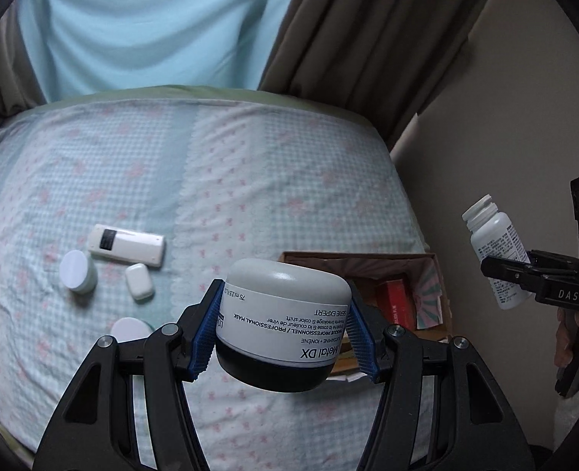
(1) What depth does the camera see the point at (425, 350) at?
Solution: 6.9 cm
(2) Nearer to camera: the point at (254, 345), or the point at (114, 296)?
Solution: the point at (254, 345)
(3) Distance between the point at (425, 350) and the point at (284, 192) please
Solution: 42.7 cm
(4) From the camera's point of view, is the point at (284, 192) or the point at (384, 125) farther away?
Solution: the point at (384, 125)
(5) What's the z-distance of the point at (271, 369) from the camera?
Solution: 7.8 cm
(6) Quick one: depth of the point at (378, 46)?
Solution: 50.3 cm
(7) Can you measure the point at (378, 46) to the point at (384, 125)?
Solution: 30.8 cm
